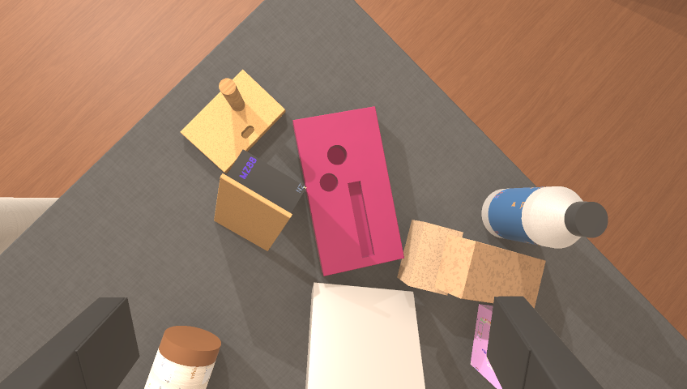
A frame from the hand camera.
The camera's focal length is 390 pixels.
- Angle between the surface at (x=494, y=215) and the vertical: 0 degrees
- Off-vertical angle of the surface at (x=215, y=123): 90 degrees
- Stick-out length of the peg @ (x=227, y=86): 65 mm
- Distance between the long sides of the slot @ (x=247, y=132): 8 mm
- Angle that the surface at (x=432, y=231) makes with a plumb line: 90 degrees
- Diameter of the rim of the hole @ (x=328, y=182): 19 mm
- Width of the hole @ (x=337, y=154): 21 mm
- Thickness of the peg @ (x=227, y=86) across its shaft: 14 mm
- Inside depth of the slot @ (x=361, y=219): 9 mm
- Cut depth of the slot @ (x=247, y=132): 11 mm
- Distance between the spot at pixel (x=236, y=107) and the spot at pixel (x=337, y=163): 117 mm
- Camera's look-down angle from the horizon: 82 degrees
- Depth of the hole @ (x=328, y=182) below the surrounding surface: 14 mm
